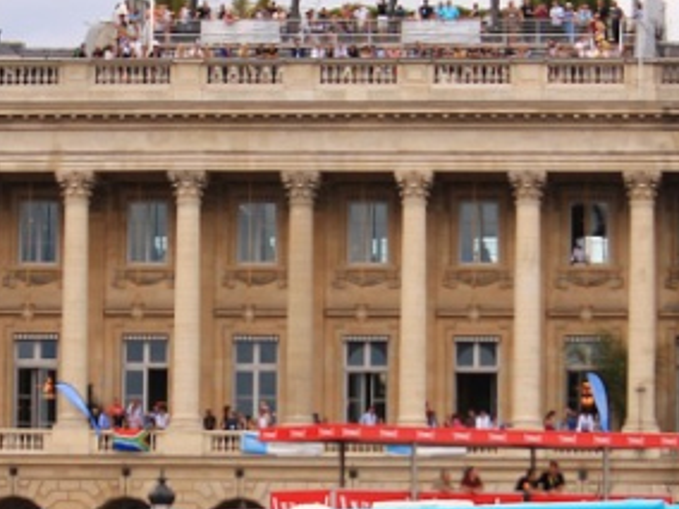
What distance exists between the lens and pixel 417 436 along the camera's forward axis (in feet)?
224

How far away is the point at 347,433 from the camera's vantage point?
66.6m

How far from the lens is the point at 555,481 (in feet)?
234

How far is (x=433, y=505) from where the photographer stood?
168 feet

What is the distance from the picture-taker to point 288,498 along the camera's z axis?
69.6 m

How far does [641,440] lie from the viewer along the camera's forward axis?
7171 centimetres
